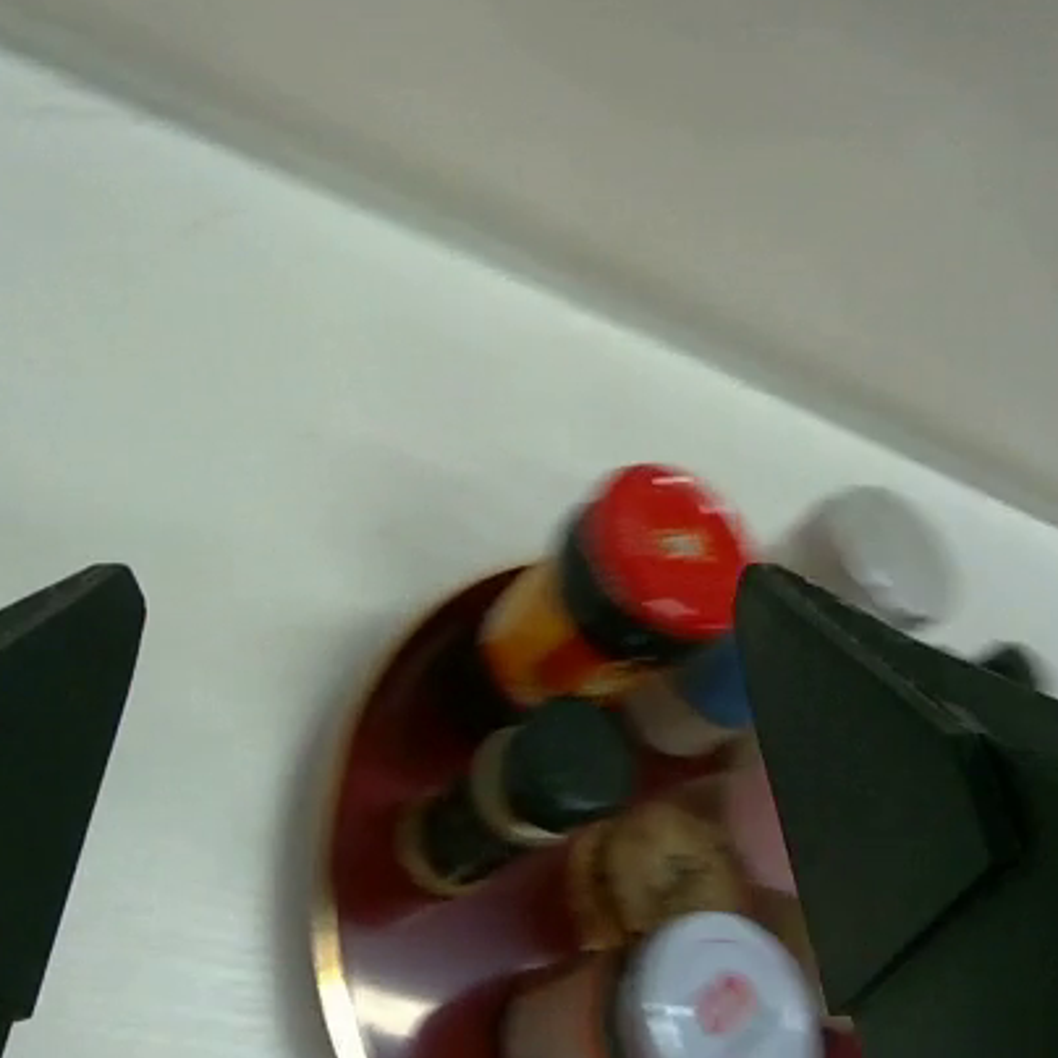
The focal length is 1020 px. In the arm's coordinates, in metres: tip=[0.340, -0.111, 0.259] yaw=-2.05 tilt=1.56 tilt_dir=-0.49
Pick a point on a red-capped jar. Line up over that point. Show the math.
Red-capped jar: pixel (663, 553)
Spot straight below the gripper: (88, 964)
Gap right in the picture: about 0.135 m
Gap up in the picture: about 0.112 m
Picture right, in the arm's axes = (cos(yaw), sin(yaw)) = (cos(-2.05), sin(-2.05)) = (-0.461, -0.887)
Picture up, in the arm's axes = (-sin(yaw), cos(yaw)) = (0.887, -0.461)
Move = gap right * picture right + gap up * picture up = 0.135 * (-0.461, -0.887) + 0.112 * (0.887, -0.461) = (0.037, -0.171) m
Goal = tip + move = (0.340, -0.111) + (0.037, -0.171) = (0.377, -0.282) m
Distance to move = sqrt(0.037^2 + (-0.171)^2) = 0.175 m
Lined up before moving (within 0.02 m)? 0.175 >= 0.02, so no
